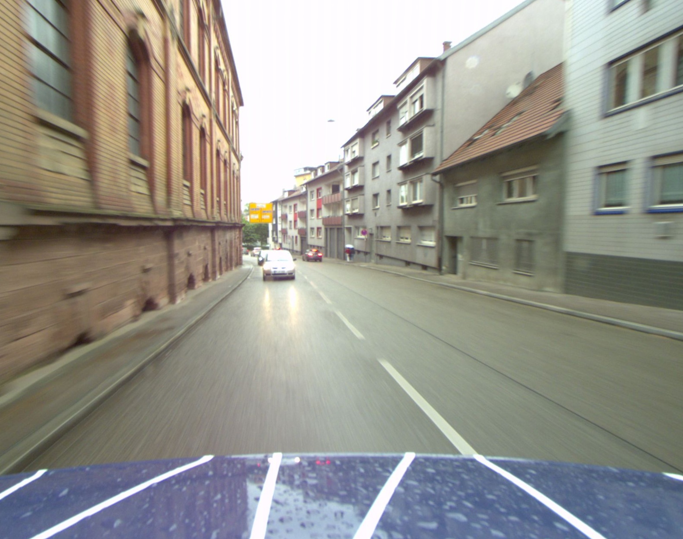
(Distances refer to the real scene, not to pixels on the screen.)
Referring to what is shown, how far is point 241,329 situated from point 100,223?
12.3 ft

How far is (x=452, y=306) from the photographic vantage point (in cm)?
1214

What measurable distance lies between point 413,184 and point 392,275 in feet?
20.6

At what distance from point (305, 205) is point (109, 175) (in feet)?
195

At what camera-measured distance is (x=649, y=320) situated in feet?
32.5

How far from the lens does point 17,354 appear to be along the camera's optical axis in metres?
4.09

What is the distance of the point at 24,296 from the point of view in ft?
13.7

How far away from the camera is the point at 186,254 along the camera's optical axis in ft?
41.2

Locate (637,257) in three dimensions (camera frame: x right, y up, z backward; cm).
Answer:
(716, 33, -1109)

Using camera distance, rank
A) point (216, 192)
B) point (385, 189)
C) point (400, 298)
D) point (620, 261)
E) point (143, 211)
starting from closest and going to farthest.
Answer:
point (143, 211), point (620, 261), point (400, 298), point (216, 192), point (385, 189)

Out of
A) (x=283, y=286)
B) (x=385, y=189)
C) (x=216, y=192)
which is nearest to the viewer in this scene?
(x=283, y=286)

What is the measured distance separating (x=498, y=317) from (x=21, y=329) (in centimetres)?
989

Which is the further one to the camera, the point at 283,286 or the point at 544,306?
the point at 283,286

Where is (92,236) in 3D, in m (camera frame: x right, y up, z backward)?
(-3.98, 0.52, -5.65)

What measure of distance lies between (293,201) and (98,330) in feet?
215

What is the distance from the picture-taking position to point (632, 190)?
441 inches

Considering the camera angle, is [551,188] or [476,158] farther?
[476,158]

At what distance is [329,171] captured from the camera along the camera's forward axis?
168ft

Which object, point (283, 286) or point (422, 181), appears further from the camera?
point (422, 181)

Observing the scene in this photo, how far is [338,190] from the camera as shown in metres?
49.3

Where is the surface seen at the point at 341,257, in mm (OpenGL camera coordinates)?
(-403, 1441, -47830)

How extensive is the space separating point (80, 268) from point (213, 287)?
10484mm

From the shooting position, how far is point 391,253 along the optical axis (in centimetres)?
3197
